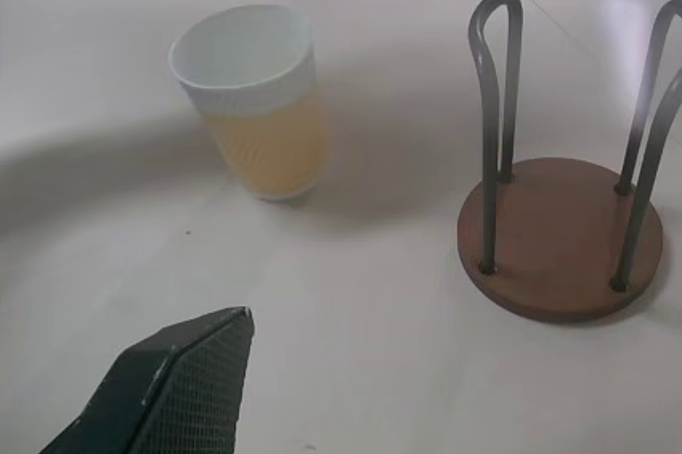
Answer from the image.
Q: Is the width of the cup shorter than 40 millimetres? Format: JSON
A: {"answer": false}
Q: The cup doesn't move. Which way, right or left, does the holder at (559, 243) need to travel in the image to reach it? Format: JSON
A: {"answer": "left"}
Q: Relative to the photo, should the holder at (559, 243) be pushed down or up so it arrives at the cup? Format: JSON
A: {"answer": "up"}
